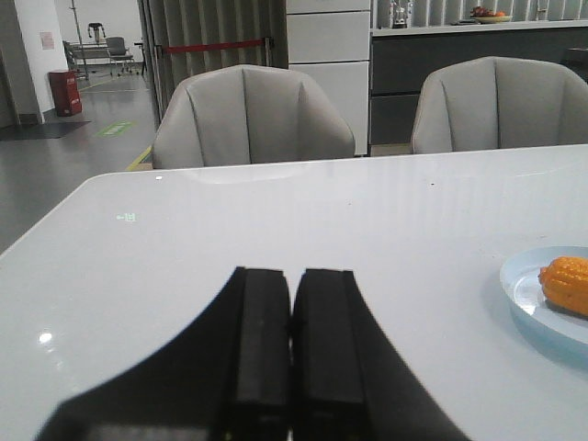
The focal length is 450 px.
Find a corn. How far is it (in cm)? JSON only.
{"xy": [564, 279], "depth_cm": 40.9}
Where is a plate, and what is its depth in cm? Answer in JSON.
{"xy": [564, 330], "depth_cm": 39.4}
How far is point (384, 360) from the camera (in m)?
0.08
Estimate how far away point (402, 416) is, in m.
0.07
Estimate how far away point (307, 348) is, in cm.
8.3
